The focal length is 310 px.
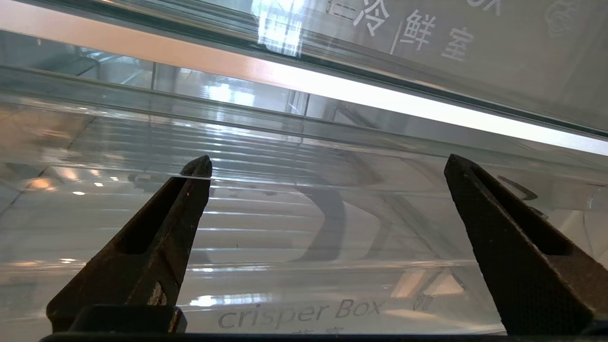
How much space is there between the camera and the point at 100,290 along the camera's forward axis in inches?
2.46

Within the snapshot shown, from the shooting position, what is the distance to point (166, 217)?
3.29 inches

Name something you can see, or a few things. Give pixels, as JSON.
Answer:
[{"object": "fridge drawer", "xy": [304, 227]}]

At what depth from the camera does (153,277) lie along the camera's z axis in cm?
7.1

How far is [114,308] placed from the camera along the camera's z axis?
5.6cm

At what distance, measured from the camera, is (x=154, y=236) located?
8.2 centimetres

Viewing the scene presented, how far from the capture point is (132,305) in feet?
0.201
